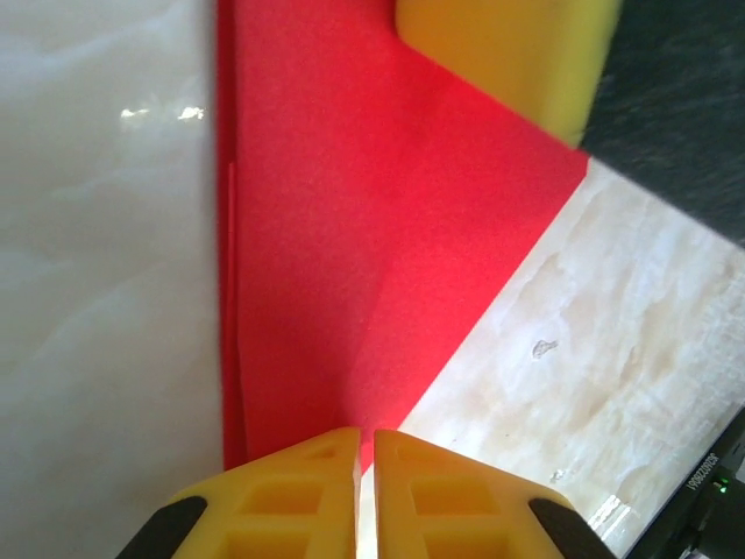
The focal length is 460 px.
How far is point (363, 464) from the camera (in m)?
0.092
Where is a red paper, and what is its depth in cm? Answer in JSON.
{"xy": [394, 195], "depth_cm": 8.7}
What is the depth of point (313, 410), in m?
0.091
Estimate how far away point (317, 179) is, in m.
0.076
